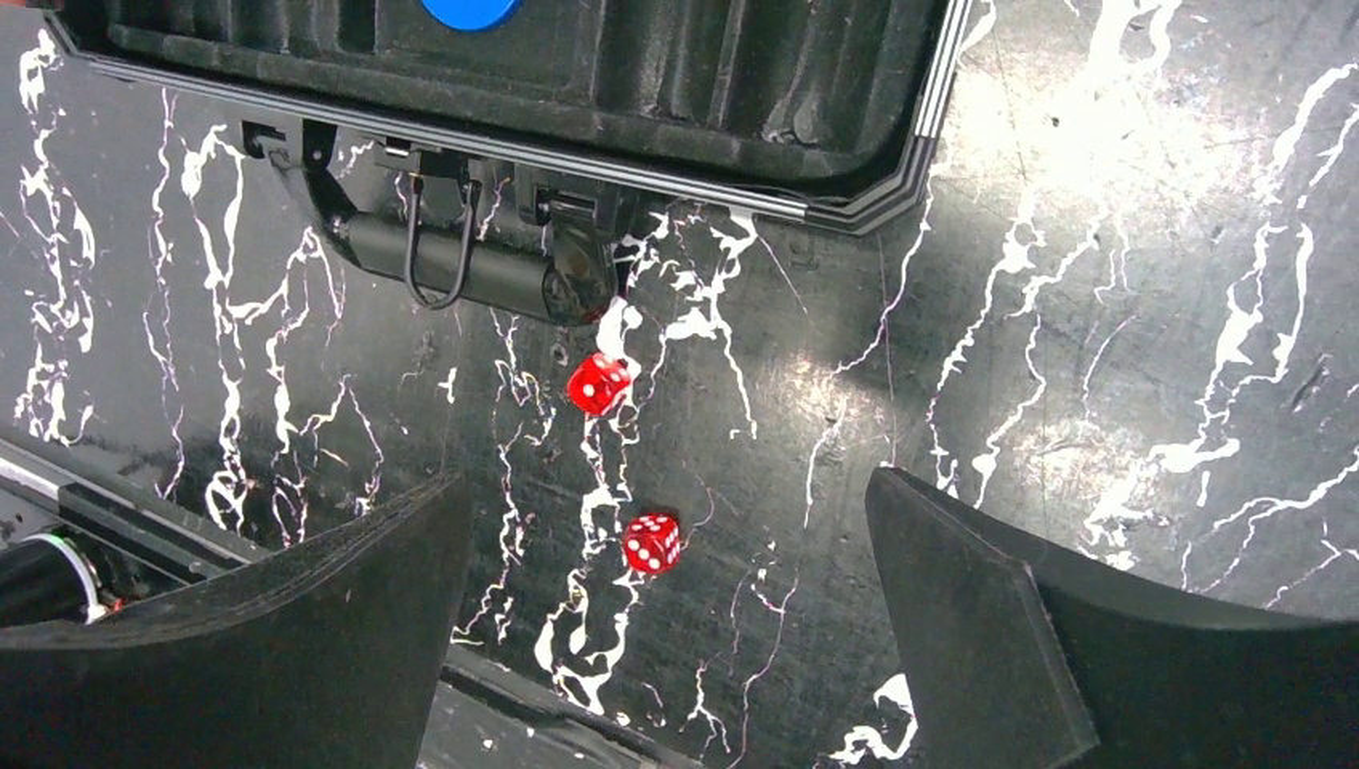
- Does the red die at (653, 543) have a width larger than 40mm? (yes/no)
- No
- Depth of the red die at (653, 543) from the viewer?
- 26.6cm
